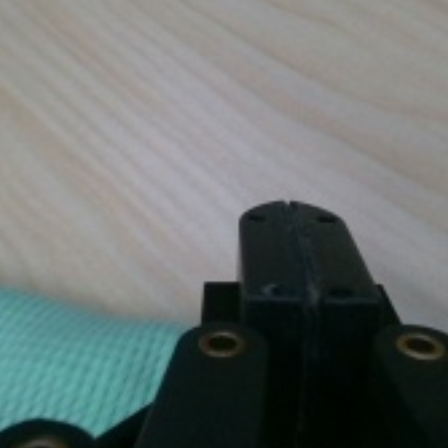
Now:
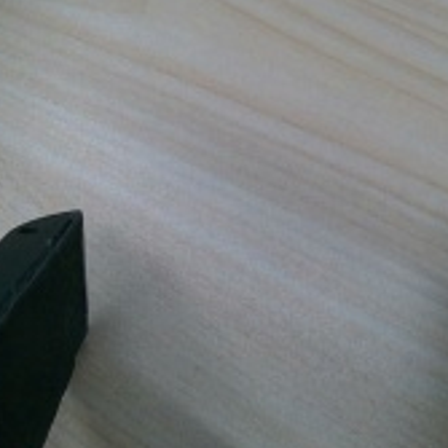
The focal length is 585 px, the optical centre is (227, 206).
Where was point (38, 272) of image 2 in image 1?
on the gripper
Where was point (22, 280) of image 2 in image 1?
on the gripper
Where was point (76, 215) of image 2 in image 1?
on the gripper
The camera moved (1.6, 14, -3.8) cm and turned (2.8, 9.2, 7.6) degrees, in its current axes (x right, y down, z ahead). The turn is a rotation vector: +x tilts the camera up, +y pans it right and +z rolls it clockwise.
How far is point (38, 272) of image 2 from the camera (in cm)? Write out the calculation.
Match in image 1: it moves with the camera, so can't triangulate
Estimated depth ≈ 7.0 cm
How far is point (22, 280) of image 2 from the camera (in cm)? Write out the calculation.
Match in image 1: it moves with the camera, so can't triangulate
Estimated depth ≈ 6.7 cm
